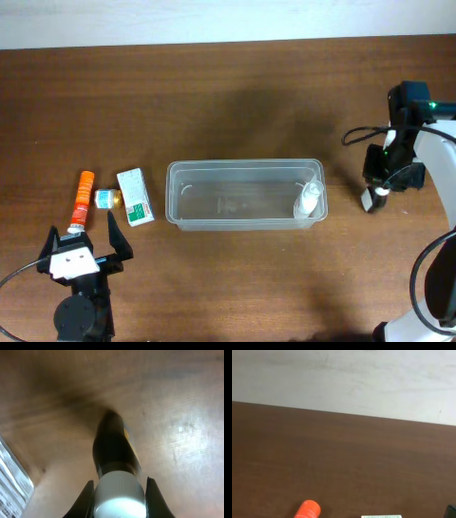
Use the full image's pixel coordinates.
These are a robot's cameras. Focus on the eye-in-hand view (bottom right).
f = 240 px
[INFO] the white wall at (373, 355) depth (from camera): 563 mm
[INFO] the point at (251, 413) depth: 617 mm
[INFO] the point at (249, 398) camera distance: 669 mm
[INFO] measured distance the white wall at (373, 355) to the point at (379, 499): 351 mm
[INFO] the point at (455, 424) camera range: 607 mm
